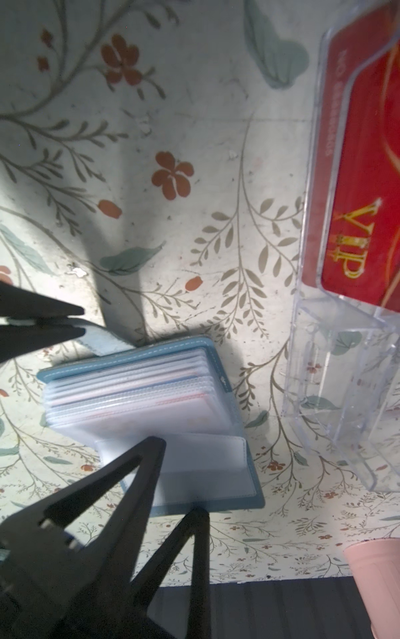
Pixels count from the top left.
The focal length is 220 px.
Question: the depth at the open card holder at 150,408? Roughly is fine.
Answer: 5 inches.

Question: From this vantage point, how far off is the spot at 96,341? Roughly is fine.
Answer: 5 inches.

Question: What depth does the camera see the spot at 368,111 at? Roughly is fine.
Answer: 3 inches.

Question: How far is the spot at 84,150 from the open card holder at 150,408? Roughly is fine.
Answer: 5 inches.

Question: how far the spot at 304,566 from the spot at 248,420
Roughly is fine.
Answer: 16 inches.

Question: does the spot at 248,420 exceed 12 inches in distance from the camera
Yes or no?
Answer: No.

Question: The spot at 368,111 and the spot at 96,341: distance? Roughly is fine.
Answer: 6 inches.

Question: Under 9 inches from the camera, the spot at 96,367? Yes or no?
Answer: Yes.

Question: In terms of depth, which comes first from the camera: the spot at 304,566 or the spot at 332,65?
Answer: The spot at 332,65.

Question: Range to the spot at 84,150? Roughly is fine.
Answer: 3 inches.

